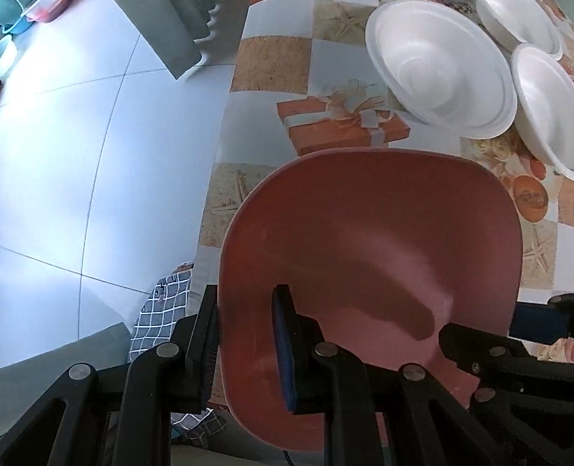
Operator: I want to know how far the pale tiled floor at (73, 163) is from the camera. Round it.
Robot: 84 centimetres
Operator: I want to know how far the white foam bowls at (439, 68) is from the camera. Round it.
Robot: 22 centimetres
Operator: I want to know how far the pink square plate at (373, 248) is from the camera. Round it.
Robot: 14 centimetres
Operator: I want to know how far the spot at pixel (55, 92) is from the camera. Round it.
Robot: 89 centimetres
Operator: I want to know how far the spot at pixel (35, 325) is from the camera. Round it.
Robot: 81 centimetres
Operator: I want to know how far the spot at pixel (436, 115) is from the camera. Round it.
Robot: 21 centimetres
